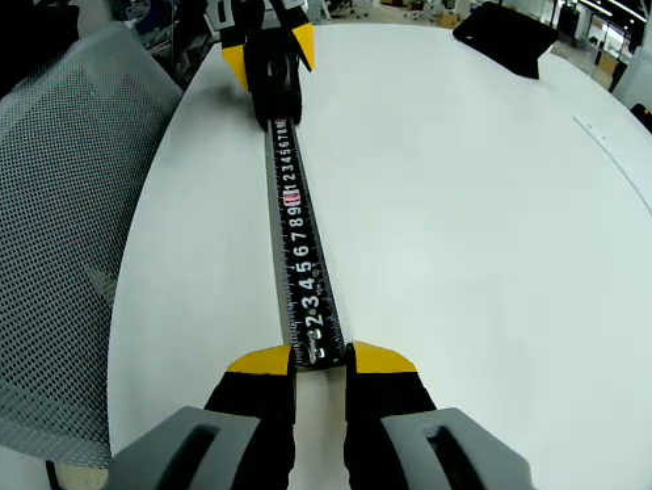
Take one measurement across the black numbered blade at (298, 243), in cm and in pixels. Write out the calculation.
Physical size ~ 2.5 cm
Edges: (276, 249), (319, 239)
Size in pixels = sqrt((319 - 276)**2 + (249 - 239)**2) = 44 px
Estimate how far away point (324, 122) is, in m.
0.256
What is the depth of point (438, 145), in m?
0.230
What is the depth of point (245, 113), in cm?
28.0
